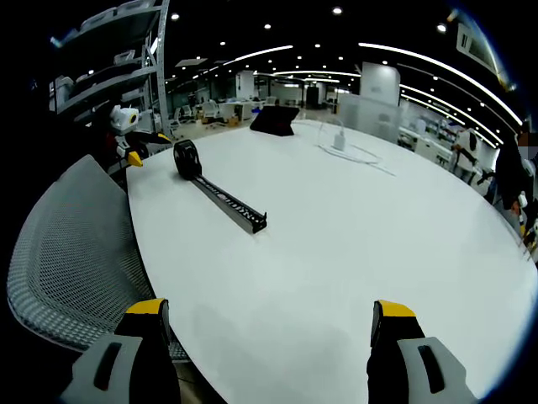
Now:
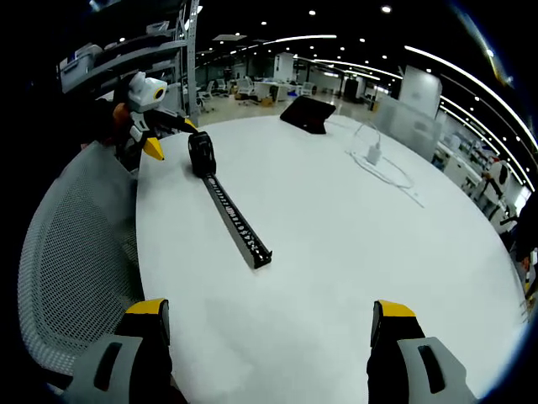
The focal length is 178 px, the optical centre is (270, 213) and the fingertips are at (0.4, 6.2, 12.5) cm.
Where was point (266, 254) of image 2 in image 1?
[261, 218]
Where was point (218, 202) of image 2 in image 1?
[209, 193]
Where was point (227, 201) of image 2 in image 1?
[217, 190]
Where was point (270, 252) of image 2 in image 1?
[264, 215]
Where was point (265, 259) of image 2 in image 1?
[261, 223]
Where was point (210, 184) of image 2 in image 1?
[199, 183]
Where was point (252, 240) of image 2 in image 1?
[246, 211]
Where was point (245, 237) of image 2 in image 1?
[240, 211]
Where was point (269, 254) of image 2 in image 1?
[264, 217]
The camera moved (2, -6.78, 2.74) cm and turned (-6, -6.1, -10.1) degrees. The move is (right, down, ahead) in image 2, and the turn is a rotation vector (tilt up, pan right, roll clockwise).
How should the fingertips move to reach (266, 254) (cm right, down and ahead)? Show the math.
Same point in image 1: (261, 218)
Lens distortion: small
Corrected for the turn = (261, 218) rotated by (6, 6.1, 10.1) degrees = (281, 199)
Parallax in y = 199 - 254 = -55 px
Pixels from centre = 199 - 213 = -14 px
Depth = (focal length * move down - pixels from centre * move ahead) / parallax = (178 * (-6.78) - (-14) * 2.74) / (-55) = (-1206.84 - (-38.36)) / (-55) = -1168.48 / (-55) = 21.2 cm
Right of the camera = (x - centre x) * depth / focal length = (266 - 270) * 21.2 / 178 = -0.5 cm
Down from the camera = (y - centre y) * depth / focal length = (254 - 213) * 21.2 / 178 = 4.9 cm
Offset = (right, down, depth) - fingertips = (-0.5, 4.9, 21.2) - (0.4, 6.2, 12.5) = (-0.9, -1.3, 8.7) cm
Between the fingers? no
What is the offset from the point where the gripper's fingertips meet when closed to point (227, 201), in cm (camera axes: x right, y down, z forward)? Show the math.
Same point in image 1: (217, 190)
Lens distortion: small
Corrected for the turn = (217, 190) rotated by (6, 6.1, 10.1) degrees = (243, 164)
Parallax in y = 164 - 201 = -37 px
Pixels from centre = 164 - 213 = -49 px
Depth = (focal length * move down - pixels from centre * move ahead) / parallax = (178 * (-6.78) - (-49) * 2.74) / (-37) = (-1206.84 - (-134.26)) / (-37) = -1072.58 / (-37) = 29.0 cm
Right of the camera = (x - centre x) * depth / focal length = (227 - 270) * 29.0 / 178 = -7.0 cm
Down from the camera = (y - centre y) * depth / focal length = (201 - 213) * 29.0 / 178 = -2.0 cm
Offset = (right, down, depth) - fingertips = (-7.0, -2.0, 29.0) - (0.4, 6.2, 12.5) = (-7.4, -8.2, 16.5) cm
Between the fingers? no
